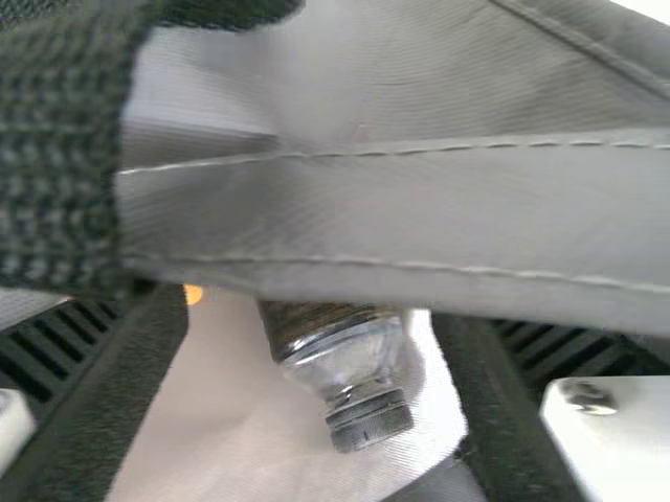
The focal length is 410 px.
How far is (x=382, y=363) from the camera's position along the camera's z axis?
190 millimetres

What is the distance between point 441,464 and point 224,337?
138mm

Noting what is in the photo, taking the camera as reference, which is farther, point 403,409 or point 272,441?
point 272,441

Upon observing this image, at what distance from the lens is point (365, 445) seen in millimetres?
183

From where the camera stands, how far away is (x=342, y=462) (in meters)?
0.215

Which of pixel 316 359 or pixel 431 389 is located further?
pixel 431 389

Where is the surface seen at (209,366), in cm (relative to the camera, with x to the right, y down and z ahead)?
(-7.3, 6.7, 23.8)

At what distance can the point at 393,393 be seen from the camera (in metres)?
0.187

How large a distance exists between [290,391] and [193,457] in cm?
6.1

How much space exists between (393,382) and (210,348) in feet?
0.369

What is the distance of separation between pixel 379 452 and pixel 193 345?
0.121m

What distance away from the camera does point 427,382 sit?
8.56 inches

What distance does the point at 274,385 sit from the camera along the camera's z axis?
23.3 cm

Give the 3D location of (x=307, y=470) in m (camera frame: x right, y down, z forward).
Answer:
(-0.015, 0.116, 0.216)

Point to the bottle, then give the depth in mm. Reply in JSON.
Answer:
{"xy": [340, 356], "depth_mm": 187}

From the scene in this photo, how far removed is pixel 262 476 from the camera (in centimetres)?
21.6

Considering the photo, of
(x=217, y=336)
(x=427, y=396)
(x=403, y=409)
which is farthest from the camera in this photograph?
(x=217, y=336)

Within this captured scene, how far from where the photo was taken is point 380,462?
0.695 ft
